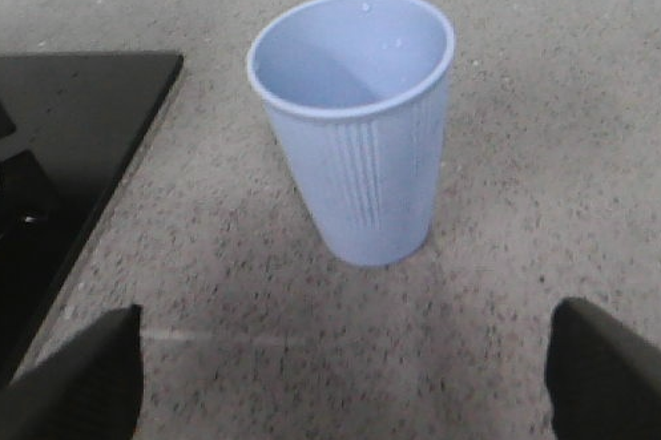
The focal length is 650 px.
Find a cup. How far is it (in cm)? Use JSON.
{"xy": [347, 71], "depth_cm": 29.8}
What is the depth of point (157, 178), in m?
0.373
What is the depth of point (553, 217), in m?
0.317
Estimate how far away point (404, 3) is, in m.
0.275
